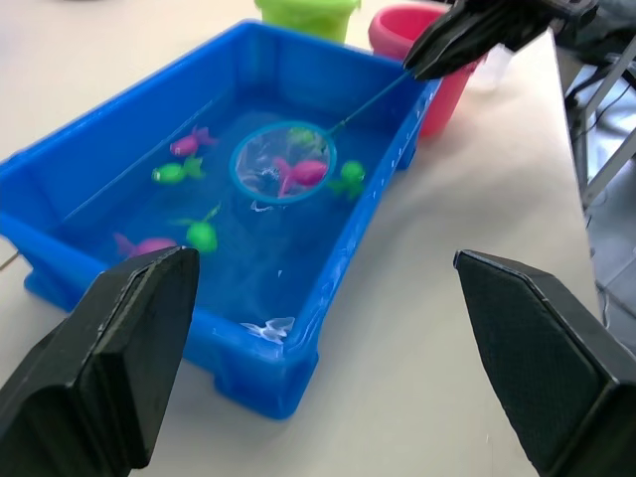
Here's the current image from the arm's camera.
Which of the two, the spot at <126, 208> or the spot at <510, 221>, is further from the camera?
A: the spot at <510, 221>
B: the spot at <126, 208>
A: the spot at <510, 221>
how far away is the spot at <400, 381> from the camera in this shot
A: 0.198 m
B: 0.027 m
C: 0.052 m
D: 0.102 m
A: 0.198 m
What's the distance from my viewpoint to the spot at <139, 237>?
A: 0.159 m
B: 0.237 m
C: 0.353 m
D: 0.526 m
B: 0.237 m
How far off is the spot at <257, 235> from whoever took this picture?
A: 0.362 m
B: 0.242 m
B: 0.242 m
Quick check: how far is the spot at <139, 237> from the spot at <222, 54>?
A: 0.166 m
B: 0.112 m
A: 0.166 m
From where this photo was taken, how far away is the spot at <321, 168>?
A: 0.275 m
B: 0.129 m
A: 0.275 m
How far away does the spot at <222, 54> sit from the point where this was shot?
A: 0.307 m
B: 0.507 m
A: 0.307 m
